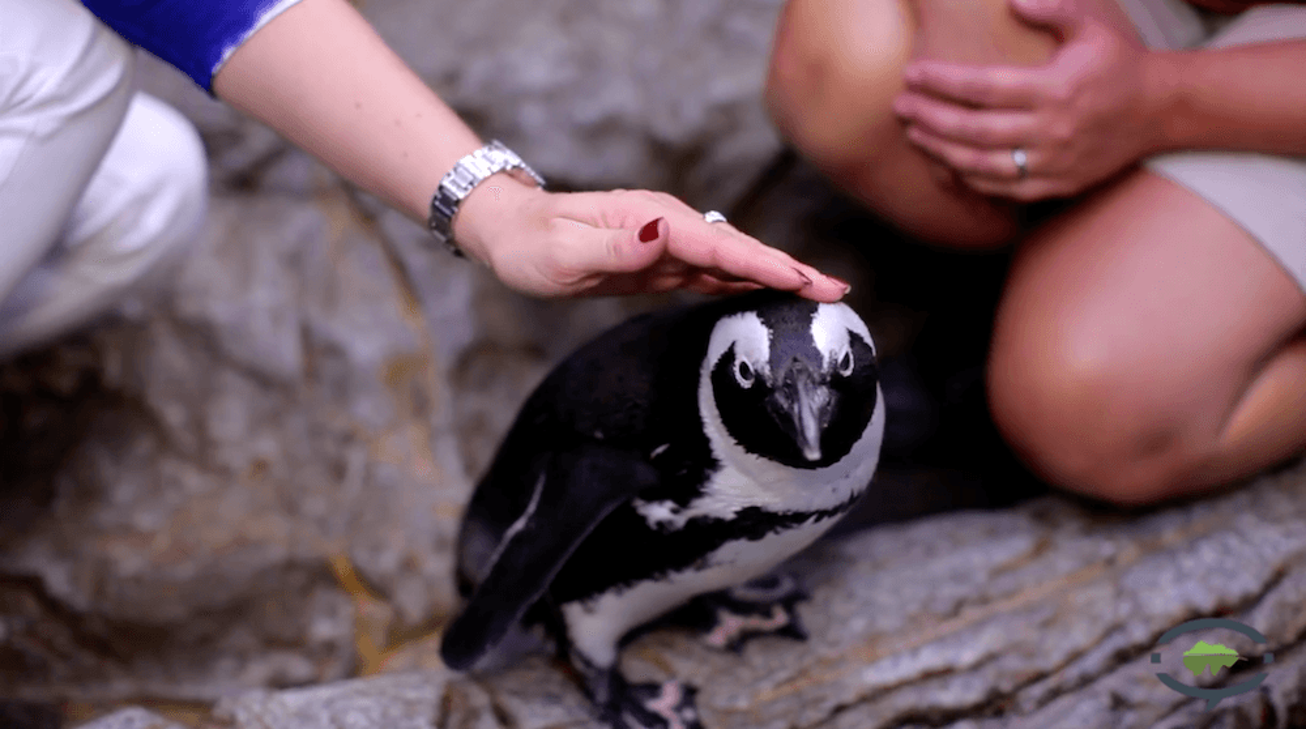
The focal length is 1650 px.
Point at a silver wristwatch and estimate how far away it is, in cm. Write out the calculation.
Position in the image: (466, 184)
Opposite edges: (429, 227), (508, 149)
Apparent span = √((508 − 429)² + (227 − 149)²) = 111 px
Physical span ≈ 5.3 cm
Depth = focal length × physical span / apparent span = 1650 × 5.3 / 111 = 78.8 cm
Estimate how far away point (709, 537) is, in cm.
80.5
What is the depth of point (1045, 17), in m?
0.910
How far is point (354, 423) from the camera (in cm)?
116.1
